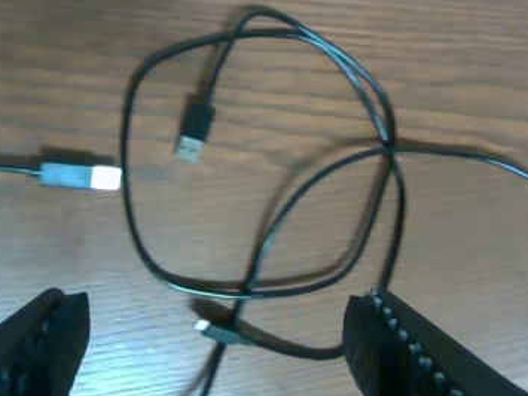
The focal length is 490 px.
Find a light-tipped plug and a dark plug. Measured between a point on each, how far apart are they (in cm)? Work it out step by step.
Light-tipped plug: at (84, 177), depth ~ 25.2 cm
Dark plug: at (197, 131), depth ~ 27.5 cm
Gap in the image plane ~ 6.3 cm
Depth gap = 27.5 - 25.2 = 2.3 cm
Distance = sqrt(gap in the image plane**2 + depth gap**2) = sqrt(6.3**2 + 2.3**2) = 6.7 cm
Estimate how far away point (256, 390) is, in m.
0.279
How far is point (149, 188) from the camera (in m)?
0.271
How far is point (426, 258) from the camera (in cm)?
32.6
